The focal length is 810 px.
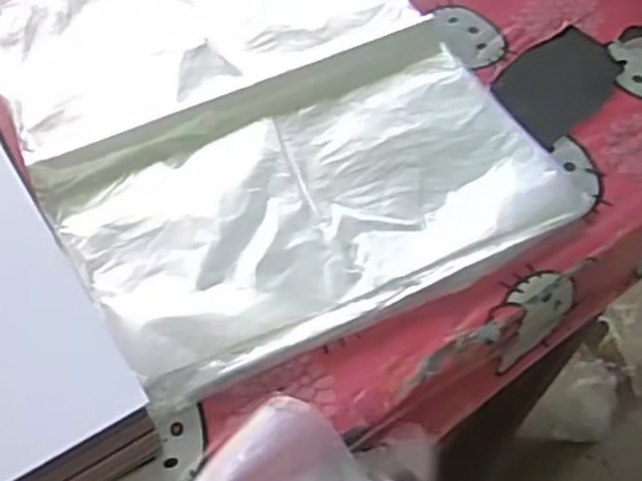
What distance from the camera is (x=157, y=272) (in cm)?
52.1

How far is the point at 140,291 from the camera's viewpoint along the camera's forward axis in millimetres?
510

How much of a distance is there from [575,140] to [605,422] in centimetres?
57.3

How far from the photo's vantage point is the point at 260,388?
47.0cm

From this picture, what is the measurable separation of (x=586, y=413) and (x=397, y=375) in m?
0.653

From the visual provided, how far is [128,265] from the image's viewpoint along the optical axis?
0.526 meters

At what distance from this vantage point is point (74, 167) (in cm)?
57.5

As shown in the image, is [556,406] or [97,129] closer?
[97,129]

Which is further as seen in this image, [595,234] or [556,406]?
[556,406]

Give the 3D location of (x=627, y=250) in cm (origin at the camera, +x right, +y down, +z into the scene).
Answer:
(20.7, 0.7, 55.8)

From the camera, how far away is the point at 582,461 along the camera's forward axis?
4.400 feet

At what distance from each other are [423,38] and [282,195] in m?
0.196

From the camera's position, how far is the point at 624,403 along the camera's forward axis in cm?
101.9

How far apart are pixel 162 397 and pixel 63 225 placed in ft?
0.518

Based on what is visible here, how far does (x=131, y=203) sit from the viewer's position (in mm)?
558

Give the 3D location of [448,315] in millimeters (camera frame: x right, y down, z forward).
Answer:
(78, 46, 499)

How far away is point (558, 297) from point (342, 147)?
0.596 ft

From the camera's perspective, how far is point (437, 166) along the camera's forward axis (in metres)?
0.571

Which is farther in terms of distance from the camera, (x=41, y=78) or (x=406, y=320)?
(x=41, y=78)

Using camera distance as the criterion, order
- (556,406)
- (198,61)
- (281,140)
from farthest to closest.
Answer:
(556,406) > (198,61) > (281,140)

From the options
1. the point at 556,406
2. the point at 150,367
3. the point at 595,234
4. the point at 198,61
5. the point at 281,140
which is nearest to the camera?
the point at 150,367

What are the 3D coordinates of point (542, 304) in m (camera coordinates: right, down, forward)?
(0.137, 0.040, 0.507)

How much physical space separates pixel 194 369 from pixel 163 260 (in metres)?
0.087
